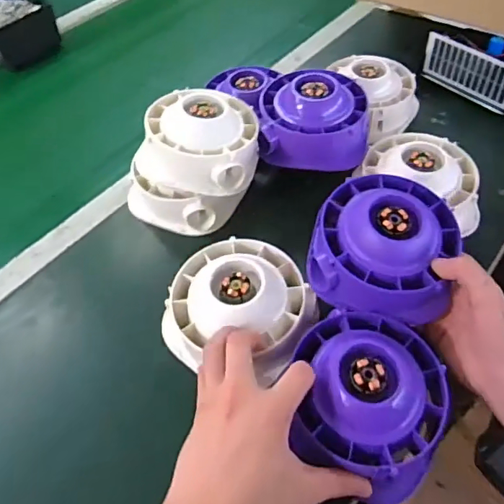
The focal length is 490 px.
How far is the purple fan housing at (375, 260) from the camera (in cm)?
46.6
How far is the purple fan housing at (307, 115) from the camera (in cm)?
59.2
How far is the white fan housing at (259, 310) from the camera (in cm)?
48.3
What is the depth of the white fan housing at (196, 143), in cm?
57.5
